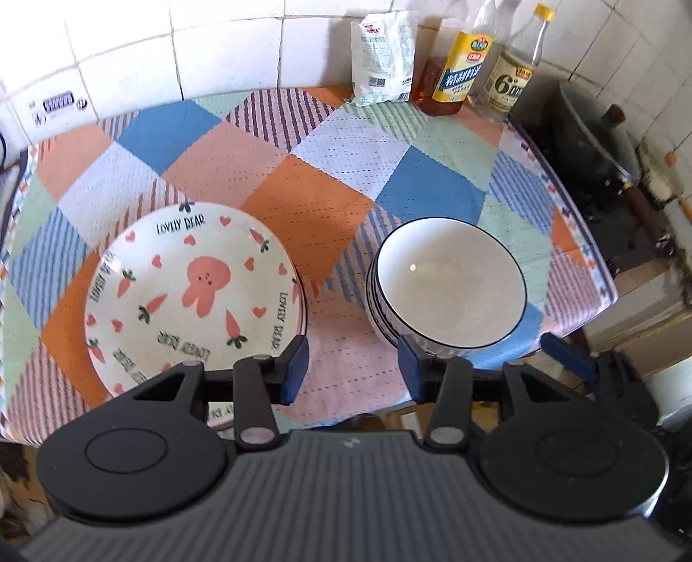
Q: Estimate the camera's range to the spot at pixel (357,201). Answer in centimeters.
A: 37.2 centimeters.
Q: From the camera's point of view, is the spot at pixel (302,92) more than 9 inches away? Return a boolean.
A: True
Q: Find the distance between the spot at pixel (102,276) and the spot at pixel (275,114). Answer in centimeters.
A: 31.2 centimeters.
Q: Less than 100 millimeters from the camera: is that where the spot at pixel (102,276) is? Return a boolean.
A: False
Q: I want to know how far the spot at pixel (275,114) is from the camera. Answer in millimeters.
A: 414 millimeters.
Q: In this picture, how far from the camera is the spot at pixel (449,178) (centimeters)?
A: 41.9 centimeters.
